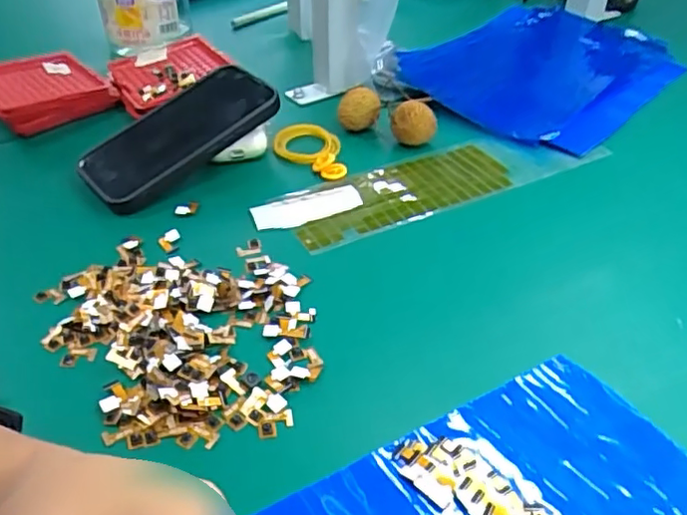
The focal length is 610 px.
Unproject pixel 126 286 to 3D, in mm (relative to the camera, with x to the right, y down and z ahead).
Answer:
(-136, 18, 367)

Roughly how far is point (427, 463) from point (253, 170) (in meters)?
0.300

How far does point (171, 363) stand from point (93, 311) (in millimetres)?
69

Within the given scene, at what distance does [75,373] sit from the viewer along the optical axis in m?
0.319

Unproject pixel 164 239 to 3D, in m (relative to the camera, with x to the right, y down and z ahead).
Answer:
(-0.124, -0.012, 0.411)

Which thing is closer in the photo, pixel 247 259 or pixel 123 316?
pixel 123 316

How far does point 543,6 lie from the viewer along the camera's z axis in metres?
0.765

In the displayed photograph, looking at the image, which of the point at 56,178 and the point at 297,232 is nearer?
the point at 297,232

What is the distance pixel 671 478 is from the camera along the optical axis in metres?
0.286

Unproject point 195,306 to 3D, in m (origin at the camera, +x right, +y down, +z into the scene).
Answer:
(-0.090, 0.030, 0.359)

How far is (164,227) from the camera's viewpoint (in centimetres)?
42.3

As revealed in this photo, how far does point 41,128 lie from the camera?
52.9cm

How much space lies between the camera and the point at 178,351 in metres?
0.327

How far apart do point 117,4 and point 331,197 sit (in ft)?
1.096

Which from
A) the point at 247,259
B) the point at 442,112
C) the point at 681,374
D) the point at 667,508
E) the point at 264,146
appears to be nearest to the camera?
the point at 667,508

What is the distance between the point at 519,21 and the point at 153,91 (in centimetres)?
42.6

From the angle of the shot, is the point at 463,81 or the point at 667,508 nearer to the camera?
the point at 667,508

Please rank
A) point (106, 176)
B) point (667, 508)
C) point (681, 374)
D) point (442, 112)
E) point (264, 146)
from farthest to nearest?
1. point (442, 112)
2. point (264, 146)
3. point (106, 176)
4. point (681, 374)
5. point (667, 508)

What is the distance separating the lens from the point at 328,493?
0.272 metres

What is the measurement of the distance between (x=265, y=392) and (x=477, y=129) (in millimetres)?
337

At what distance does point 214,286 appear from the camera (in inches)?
14.64

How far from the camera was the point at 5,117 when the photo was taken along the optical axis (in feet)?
1.622

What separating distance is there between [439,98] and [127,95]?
0.280 metres
